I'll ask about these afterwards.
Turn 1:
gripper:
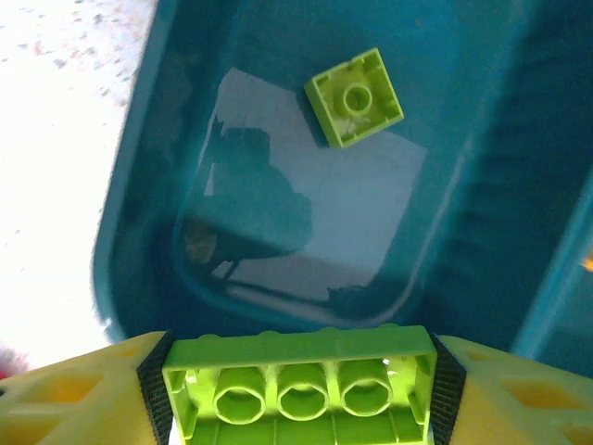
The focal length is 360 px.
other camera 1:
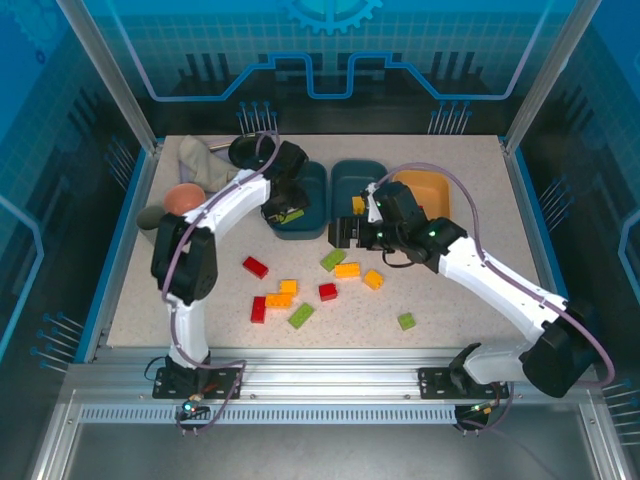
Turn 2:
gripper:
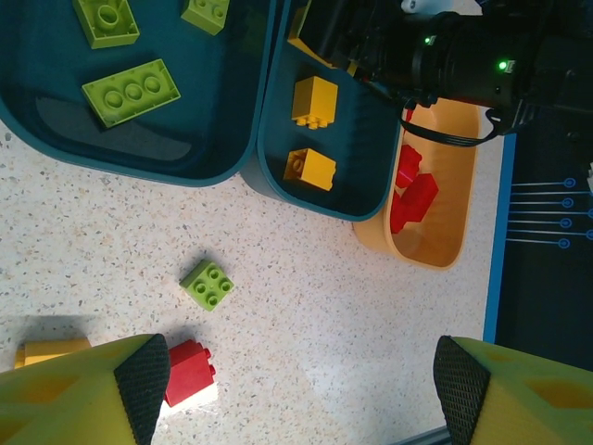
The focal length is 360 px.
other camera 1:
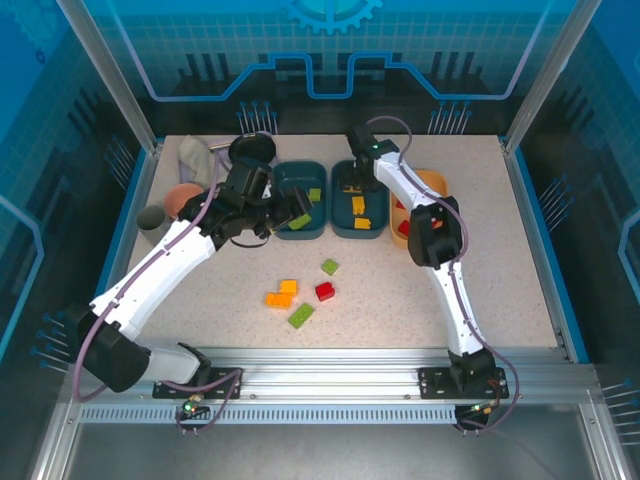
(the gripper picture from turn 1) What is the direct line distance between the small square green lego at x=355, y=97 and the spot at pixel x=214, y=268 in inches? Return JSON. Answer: {"value_in": 4.2}
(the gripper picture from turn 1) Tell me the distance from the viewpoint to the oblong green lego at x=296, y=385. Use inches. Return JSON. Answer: {"value_in": 3.4}
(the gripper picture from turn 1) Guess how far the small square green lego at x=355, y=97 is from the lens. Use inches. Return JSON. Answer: {"value_in": 6.4}
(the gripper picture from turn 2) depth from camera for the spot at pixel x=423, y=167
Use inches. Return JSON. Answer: {"value_in": 20.3}
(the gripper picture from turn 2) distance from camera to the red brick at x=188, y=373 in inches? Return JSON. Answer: {"value_in": 11.3}
